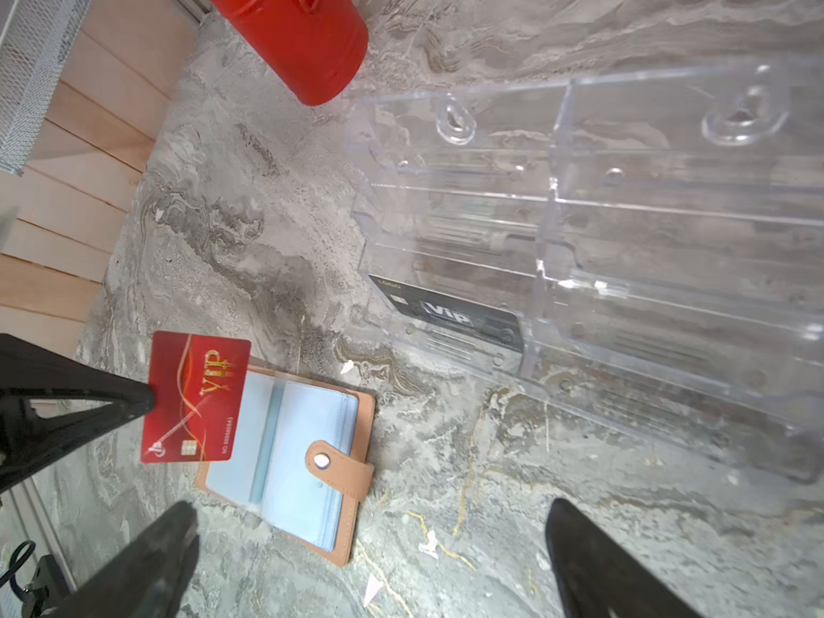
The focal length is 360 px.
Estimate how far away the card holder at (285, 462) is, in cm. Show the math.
Real size: about 10.5 cm
Edges: (269, 522), (336, 386)
Size in pixels = sqrt((336 - 269)^2 + (522 - 386)^2) = 152 px
Distance from the camera = focal length * real size / size in pixels = 360 * 10.5 / 152 = 24.9 cm
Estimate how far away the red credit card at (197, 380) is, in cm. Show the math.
Real size: about 7.0 cm
Edges: (189, 461), (202, 335)
Size in pixels = sqrt((202 - 189)^2 + (461 - 335)^2) = 127 px
Distance from the camera = focal length * real size / size in pixels = 360 * 7.0 / 127 = 19.8 cm
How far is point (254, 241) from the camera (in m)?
0.367
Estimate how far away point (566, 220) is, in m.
0.212
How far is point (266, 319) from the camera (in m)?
0.331
